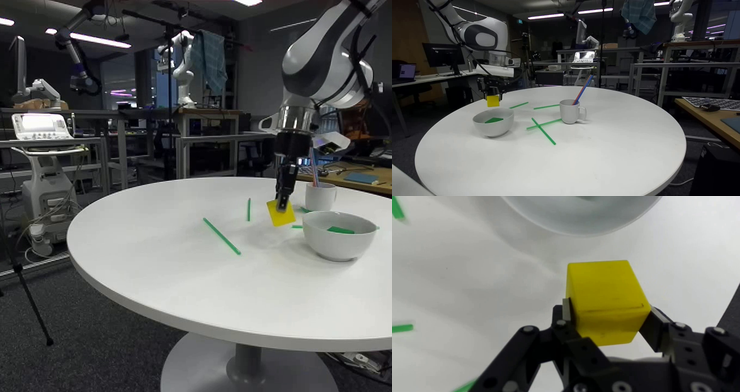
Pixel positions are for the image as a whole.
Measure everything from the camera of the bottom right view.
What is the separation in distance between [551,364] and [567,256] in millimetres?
176

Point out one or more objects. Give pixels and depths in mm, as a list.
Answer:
- white bowl [581,223]: 176 mm
- yellow block [605,286]: 152 mm

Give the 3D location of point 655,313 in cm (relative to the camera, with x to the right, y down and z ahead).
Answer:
(5.9, 1.3, 13.9)

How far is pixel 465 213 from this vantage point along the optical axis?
206mm

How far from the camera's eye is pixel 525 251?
0.238m

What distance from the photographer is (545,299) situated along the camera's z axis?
27.3 centimetres

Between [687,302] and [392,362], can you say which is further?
[687,302]

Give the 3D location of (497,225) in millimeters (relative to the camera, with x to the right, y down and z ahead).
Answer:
(-73, -72, 218)

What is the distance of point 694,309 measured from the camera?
0.339 meters

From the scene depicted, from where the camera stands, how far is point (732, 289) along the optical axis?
33.6 centimetres

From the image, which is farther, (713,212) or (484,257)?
(713,212)

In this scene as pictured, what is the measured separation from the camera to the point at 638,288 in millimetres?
152

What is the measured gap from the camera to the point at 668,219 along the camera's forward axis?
25.5 cm

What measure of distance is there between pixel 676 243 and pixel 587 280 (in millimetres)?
184

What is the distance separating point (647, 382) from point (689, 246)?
25.8cm

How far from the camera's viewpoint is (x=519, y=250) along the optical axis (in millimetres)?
235

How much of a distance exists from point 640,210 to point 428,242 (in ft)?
0.681

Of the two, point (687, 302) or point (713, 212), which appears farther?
point (687, 302)
